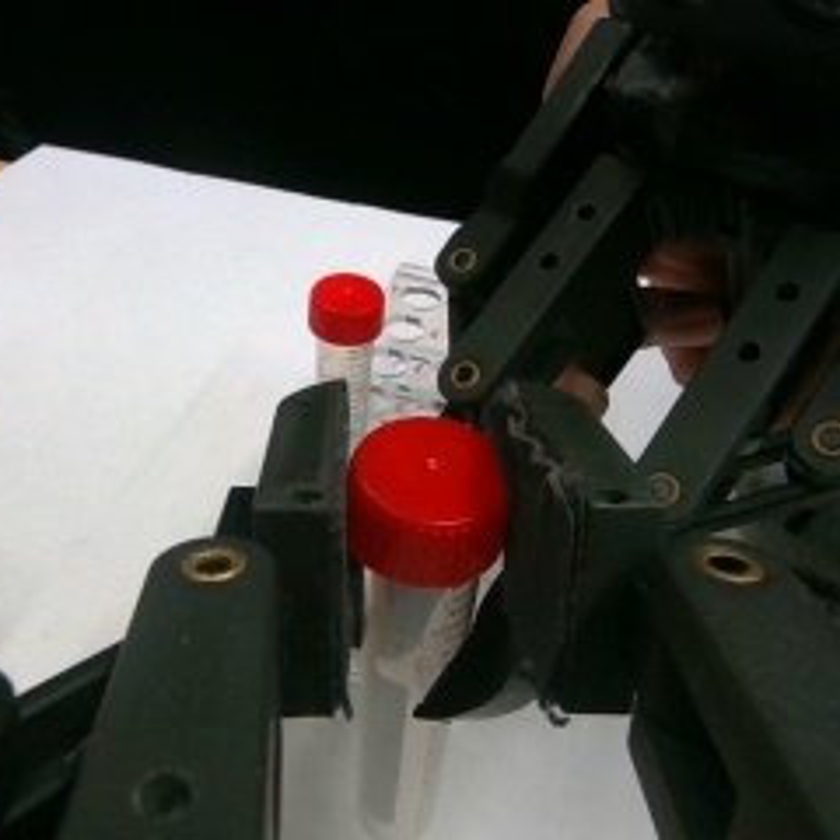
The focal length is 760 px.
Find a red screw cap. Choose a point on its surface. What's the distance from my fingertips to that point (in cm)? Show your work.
Where the fingertips would meet: pixel (417, 471), depth ≈ 11.4 cm
Red screw cap: pixel (428, 491), depth ≈ 8.4 cm
Forward = object depth - fingertip depth = 8.4 - 11.4 = -3.0 cm
Right of the fingertips ≈ -0.1 cm
Down from the fingertips ≈ 0.0 cm
Straight-line distance = √(forward² + right² + down²) = √((-3.0)² + (-0.1)² + 0.0²) = 3.0 cm
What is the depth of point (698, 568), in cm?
6.6
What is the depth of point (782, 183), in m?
0.11
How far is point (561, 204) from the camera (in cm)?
13.4
